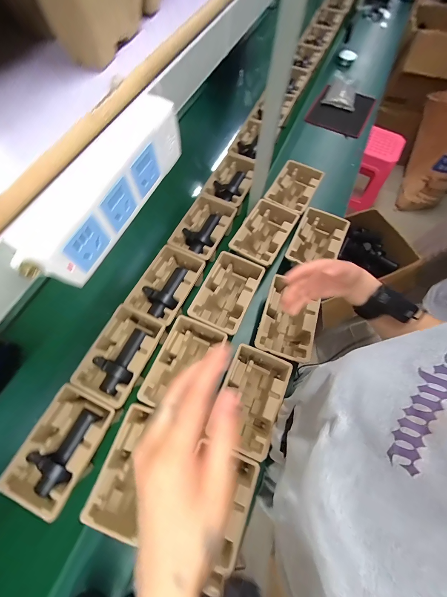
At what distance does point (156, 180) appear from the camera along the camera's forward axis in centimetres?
23.1

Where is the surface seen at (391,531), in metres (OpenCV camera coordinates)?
(0.124, 0.172, 0.174)

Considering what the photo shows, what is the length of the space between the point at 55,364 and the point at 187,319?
1.209 metres

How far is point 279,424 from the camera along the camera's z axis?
0.480 meters

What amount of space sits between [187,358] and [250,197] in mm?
574

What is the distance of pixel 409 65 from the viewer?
126.0 centimetres

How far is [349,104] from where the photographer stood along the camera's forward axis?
1.092 m

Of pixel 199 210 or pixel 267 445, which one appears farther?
pixel 199 210

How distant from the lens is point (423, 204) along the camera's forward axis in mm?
1678

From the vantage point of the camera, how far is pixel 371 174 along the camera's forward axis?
1564 millimetres

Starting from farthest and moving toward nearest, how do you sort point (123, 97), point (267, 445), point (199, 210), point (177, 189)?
point (177, 189), point (199, 210), point (267, 445), point (123, 97)

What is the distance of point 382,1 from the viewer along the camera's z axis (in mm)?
1205

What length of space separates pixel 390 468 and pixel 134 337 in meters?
0.608

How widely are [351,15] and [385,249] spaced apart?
3.932 ft

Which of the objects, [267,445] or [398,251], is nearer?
[267,445]

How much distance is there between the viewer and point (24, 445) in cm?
52.2

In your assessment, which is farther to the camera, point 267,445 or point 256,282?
point 256,282

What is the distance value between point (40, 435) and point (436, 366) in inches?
29.16

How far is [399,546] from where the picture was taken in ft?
0.547

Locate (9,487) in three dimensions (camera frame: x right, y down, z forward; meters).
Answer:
(-0.441, 0.389, 0.487)

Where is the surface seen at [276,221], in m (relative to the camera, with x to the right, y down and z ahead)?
(0.182, -0.268, 0.818)

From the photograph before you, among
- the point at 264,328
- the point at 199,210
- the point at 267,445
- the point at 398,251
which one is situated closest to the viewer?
the point at 267,445

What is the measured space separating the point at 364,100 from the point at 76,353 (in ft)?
6.671
